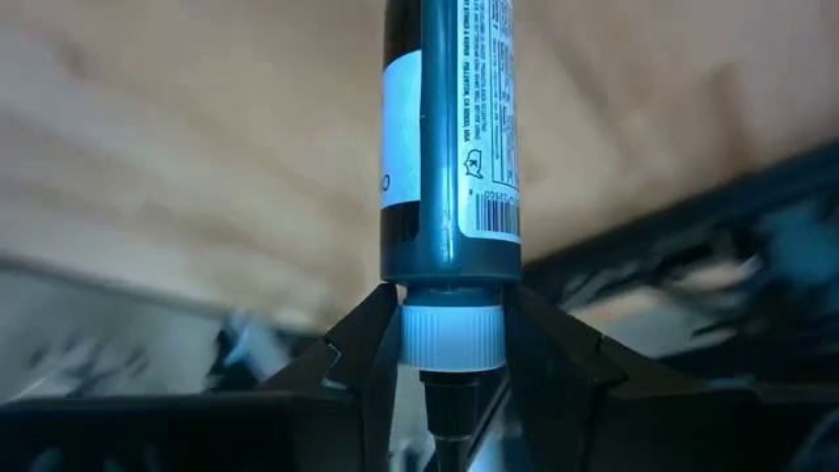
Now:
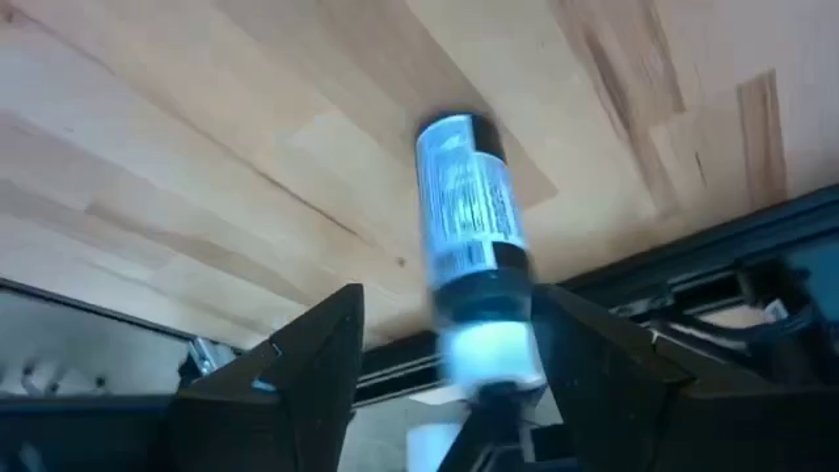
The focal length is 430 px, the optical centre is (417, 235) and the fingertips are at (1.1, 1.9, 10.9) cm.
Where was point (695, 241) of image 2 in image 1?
[675, 211]
